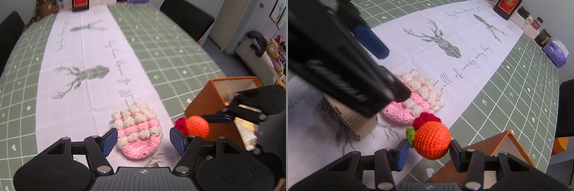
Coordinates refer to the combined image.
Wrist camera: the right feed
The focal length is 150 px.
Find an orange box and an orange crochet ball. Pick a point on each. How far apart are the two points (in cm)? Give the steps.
Orange box: at (490, 147), depth: about 15.7 cm
Orange crochet ball: at (432, 140), depth: about 13.4 cm
Difference across the image: about 6.8 cm
Depth difference = 15.7 - 13.4 = 2.3 cm
Total distance = sqrt(difference across the image^2 + depth difference^2) = sqrt(6.8^2 + 2.3^2) = 7.2 cm
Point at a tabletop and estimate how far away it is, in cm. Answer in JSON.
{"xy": [521, 85], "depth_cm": 39.5}
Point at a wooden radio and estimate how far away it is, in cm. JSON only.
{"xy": [352, 118], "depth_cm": 15.6}
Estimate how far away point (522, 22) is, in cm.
60.4
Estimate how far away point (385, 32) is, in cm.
32.3
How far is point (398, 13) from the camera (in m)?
0.371
